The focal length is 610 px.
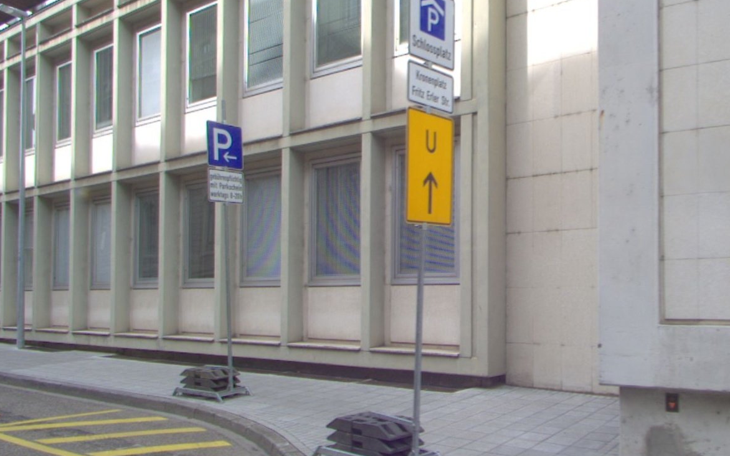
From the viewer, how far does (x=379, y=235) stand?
10349mm

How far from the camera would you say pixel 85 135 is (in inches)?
671

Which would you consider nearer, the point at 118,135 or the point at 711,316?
the point at 711,316

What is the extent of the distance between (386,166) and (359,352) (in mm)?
3057

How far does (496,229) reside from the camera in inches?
349

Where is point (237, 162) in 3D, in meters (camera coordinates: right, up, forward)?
(-1.77, 0.88, 9.21)

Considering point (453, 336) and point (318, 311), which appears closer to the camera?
point (453, 336)

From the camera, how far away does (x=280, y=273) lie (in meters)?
12.2

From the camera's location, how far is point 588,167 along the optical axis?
8.33 meters

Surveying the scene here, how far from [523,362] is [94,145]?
1294 cm

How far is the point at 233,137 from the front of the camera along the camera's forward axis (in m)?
9.17

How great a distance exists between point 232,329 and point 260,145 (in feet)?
11.7

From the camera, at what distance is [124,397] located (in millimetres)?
9615

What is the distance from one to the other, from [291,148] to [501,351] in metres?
5.40

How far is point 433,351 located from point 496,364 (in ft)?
3.48

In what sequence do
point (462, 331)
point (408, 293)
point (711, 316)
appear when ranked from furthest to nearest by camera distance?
point (408, 293)
point (462, 331)
point (711, 316)

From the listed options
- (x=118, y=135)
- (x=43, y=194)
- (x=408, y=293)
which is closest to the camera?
(x=408, y=293)

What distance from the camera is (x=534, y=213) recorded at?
29.1 feet

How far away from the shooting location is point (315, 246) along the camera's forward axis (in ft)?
38.0

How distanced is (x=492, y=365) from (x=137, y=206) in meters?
10.2

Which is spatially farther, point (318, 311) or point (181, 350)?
point (181, 350)

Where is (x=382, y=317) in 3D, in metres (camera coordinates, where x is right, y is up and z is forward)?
(0.31, -1.44, 10.27)

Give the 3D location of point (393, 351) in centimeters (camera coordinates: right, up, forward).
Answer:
(46, -189, 969)
